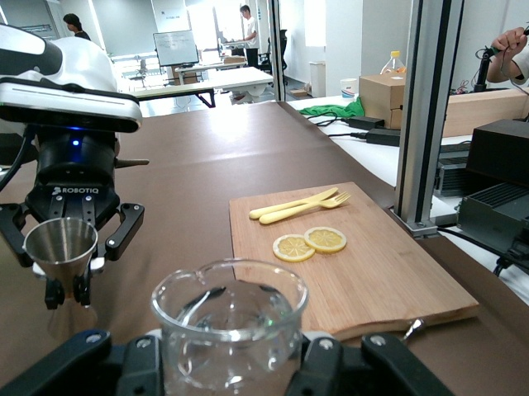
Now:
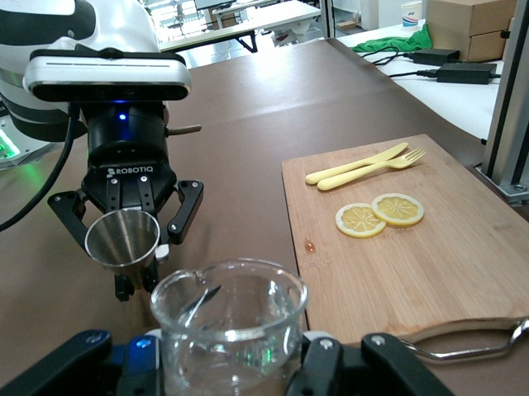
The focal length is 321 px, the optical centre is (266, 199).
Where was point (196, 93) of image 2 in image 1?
[153, 139]
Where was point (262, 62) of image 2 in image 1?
[218, 116]
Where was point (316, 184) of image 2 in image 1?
[258, 218]
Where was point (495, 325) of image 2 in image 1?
[394, 327]
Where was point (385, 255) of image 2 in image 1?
[312, 275]
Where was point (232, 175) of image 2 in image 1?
[183, 211]
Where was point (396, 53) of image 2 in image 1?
[335, 117]
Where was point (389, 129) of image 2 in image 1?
[325, 177]
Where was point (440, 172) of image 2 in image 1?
[361, 211]
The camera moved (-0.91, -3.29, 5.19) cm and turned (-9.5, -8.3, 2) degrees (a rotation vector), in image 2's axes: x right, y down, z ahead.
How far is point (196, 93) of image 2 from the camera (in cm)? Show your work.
In image 1: (153, 139)
Lens distortion: small
Without the rotation = (153, 139) rotated by (9.5, 8.3, -2) degrees = (196, 89)
Parallax in y = 89 - 93 = -4 px, too small to triangulate
Depth ≈ 106.4 cm
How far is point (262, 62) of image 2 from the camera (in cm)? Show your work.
In image 1: (218, 116)
Lens distortion: small
Without the rotation = (218, 116) rotated by (9.5, 8.3, -2) degrees = (260, 58)
Parallax in y = 58 - 62 = -4 px, too small to triangulate
Depth ≈ 126.0 cm
